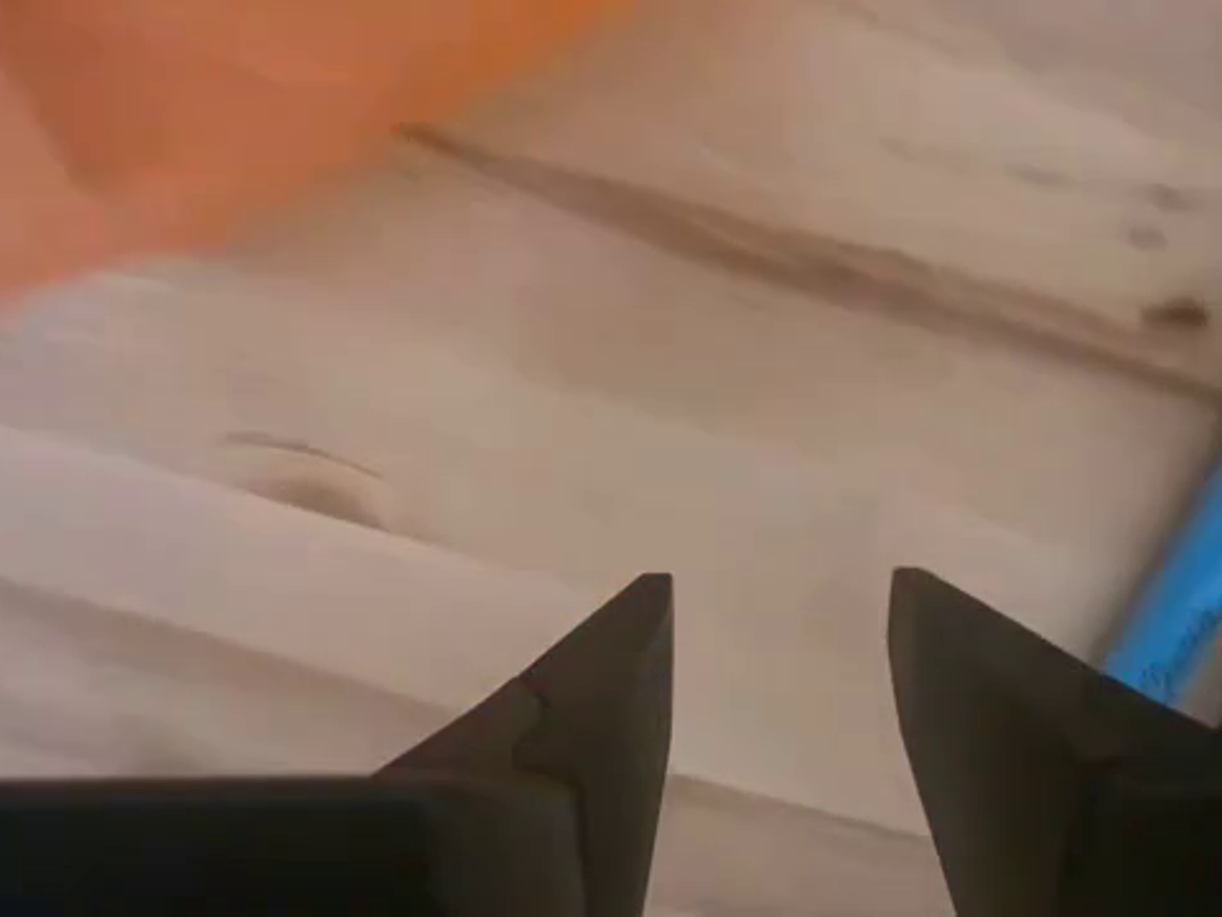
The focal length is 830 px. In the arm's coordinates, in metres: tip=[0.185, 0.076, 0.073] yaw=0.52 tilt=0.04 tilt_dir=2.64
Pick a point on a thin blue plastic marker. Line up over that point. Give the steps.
Thin blue plastic marker: at (1215, 551)
Where the gripper would land: (762, 423)
Offset right in the image ≈ 0.106 m
Offset up in the image ≈ -0.027 m
Image right, in the arm's axes = (cos(yaw), sin(yaw)) = (cos(0.52), sin(0.52)) = (0.868, 0.497)
Image up, in the arm's axes = (-sin(yaw), cos(yaw)) = (-0.497, 0.868)
Move = offset right × image right + offset up × image up = 0.106 × (0.868, 0.497) + (-0.027) × (-0.497, 0.868) = (0.105, 0.029) m
Target = tip + move = (0.185, 0.076) + (0.105, 0.029) = (0.290, 0.105) m
Distance to move = √(0.105² + 0.029²) = 0.109 m
Already lined up (within 0.02 m)? 0.109 ≥ 0.02, so no
